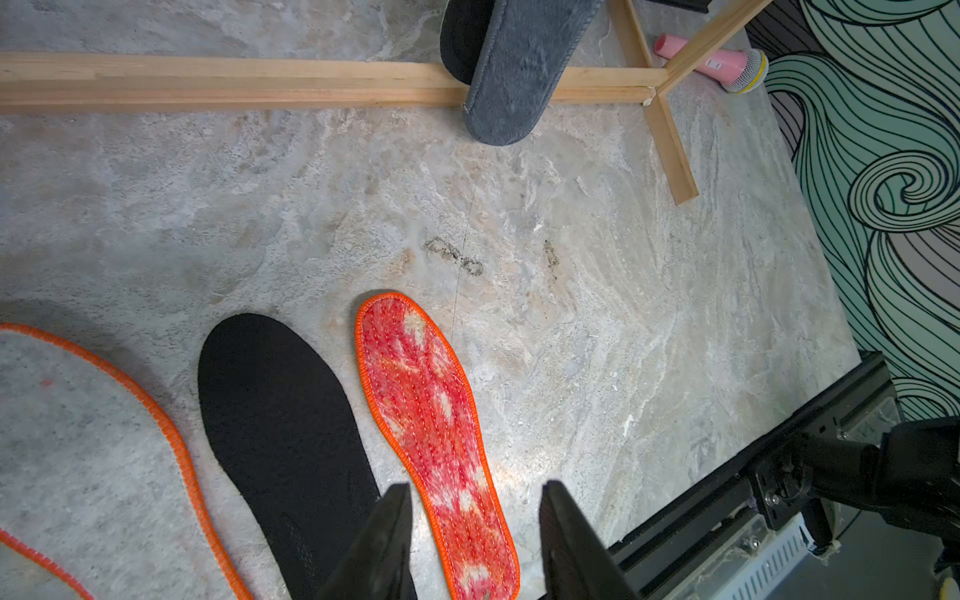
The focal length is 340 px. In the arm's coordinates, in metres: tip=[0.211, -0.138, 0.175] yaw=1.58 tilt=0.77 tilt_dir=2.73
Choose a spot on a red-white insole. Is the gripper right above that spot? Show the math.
Red-white insole: pixel (431, 414)
Spot straight below the gripper: (391, 429)
Offset right in the picture ≈ 0.029 m
Offset up in the picture ≈ 0.008 m
Picture right, in the arm's axes = (cos(yaw), sin(yaw)) = (cos(1.58), sin(1.58)) = (-0.009, 1.000)
Picture up, in the arm's axes = (-sin(yaw), cos(yaw)) = (-1.000, -0.009)
Move = offset right × picture right + offset up × picture up = 0.029 × (-0.009, 1.000) + 0.008 × (-1.000, -0.009) = (-0.008, 0.029) m
Goal = tip + move = (0.211, -0.138) + (-0.008, 0.029) = (0.203, -0.109) m
Distance to move = √((-0.008)² + 0.029²) = 0.030 m
Lined up (within 0.02 m)? 0.030 ≥ 0.02, so no
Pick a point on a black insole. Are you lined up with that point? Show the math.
Black insole: pixel (280, 414)
Spot straight below the gripper: (391, 429)
Offset right in the picture ≈ -0.073 m
Offset up in the picture ≈ 0.012 m
Picture right, in the arm's axes = (cos(yaw), sin(yaw)) = (cos(1.58), sin(1.58)) = (-0.009, 1.000)
Picture up, in the arm's axes = (-sin(yaw), cos(yaw)) = (-1.000, -0.009)
Move = offset right × picture right + offset up × picture up = -0.073 × (-0.009, 1.000) + 0.012 × (-1.000, -0.009) = (-0.011, -0.073) m
Goal = tip + move = (0.211, -0.138) + (-0.011, -0.073) = (0.200, -0.211) m
Distance to move = √((-0.011)² + (-0.073)²) = 0.074 m
Lined up (within 0.02 m)? 0.074 ≥ 0.02, so no
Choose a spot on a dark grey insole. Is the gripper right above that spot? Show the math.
Dark grey insole: pixel (519, 68)
Spot straight below the gripper: (391, 429)
Offset right in the picture ≈ 0.066 m
Offset up in the picture ≈ 0.235 m
Picture right, in the arm's axes = (cos(yaw), sin(yaw)) = (cos(1.58), sin(1.58)) = (-0.009, 1.000)
Picture up, in the arm's axes = (-sin(yaw), cos(yaw)) = (-1.000, -0.009)
Move = offset right × picture right + offset up × picture up = 0.066 × (-0.009, 1.000) + 0.235 × (-1.000, -0.009) = (-0.236, 0.064) m
Goal = tip + move = (0.211, -0.138) + (-0.236, 0.064) = (-0.025, -0.074) m
Distance to move = √((-0.236)² + 0.064²) = 0.245 m
Lined up (within 0.02 m)? 0.245 ≥ 0.02, so no
